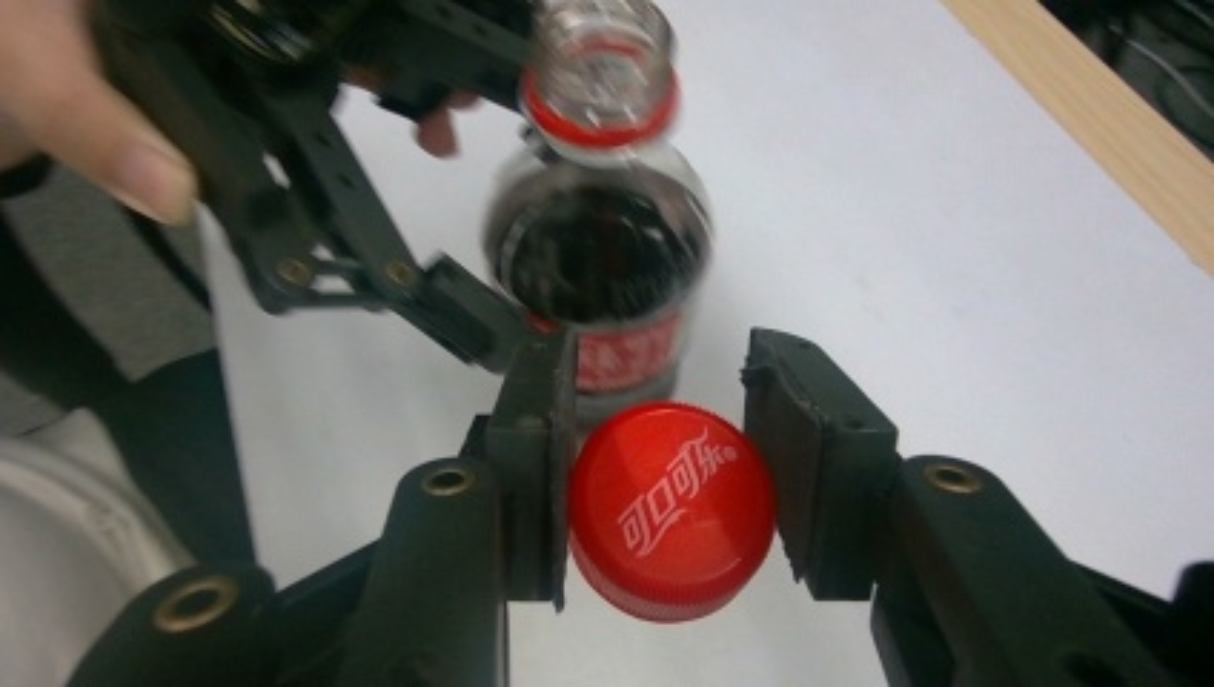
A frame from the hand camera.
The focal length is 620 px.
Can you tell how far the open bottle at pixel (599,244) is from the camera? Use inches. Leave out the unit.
5.7
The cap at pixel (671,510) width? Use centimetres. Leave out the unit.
2.7
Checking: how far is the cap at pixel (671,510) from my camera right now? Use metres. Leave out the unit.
0.080
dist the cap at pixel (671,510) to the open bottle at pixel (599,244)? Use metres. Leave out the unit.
0.080
